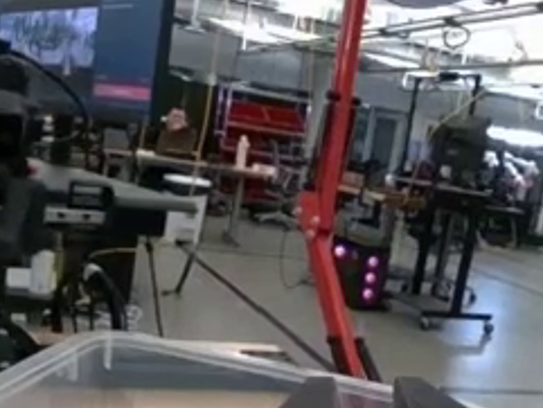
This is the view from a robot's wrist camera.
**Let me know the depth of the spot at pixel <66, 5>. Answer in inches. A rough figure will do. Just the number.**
48

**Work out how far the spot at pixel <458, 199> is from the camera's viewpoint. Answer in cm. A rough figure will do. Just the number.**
509

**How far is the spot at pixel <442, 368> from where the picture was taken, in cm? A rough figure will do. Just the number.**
399

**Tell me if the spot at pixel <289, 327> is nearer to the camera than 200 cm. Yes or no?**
no

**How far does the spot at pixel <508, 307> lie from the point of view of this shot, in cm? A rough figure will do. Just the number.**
567

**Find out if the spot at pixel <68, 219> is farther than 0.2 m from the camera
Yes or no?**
yes

